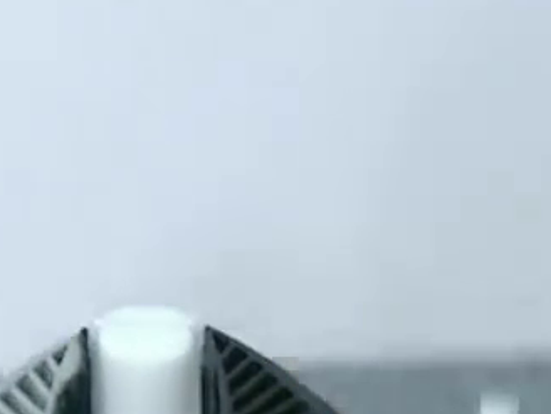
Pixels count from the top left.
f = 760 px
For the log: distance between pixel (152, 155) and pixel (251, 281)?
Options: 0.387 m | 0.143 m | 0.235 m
0.143 m
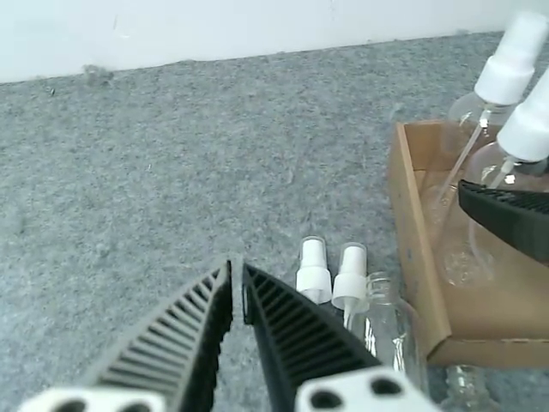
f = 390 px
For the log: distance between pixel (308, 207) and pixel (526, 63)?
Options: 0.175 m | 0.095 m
0.175 m
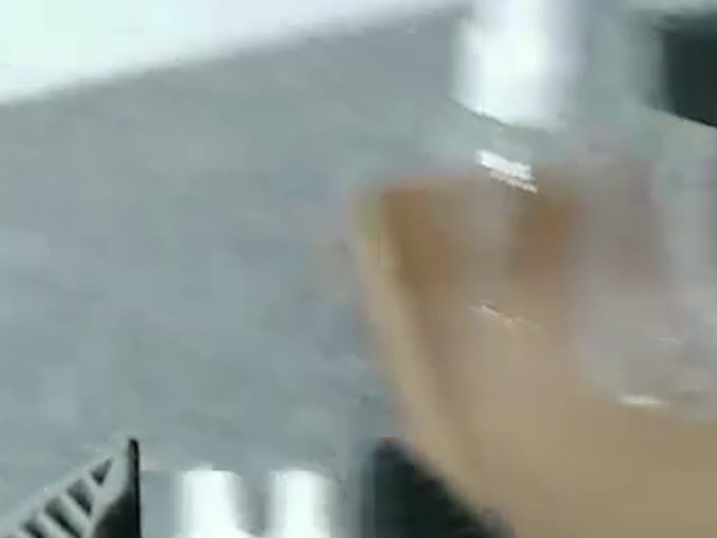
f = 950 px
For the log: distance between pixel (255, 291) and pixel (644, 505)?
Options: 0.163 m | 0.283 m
0.163 m
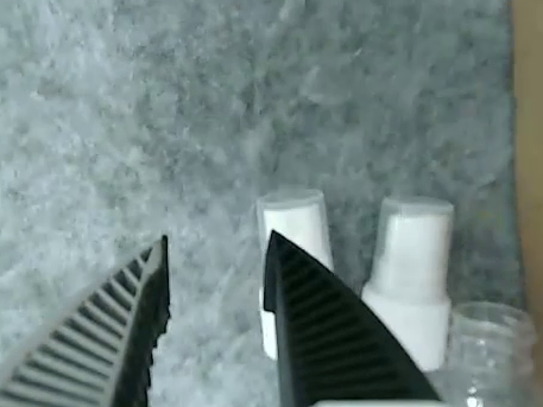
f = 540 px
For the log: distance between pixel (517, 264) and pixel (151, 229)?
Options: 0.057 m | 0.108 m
0.108 m
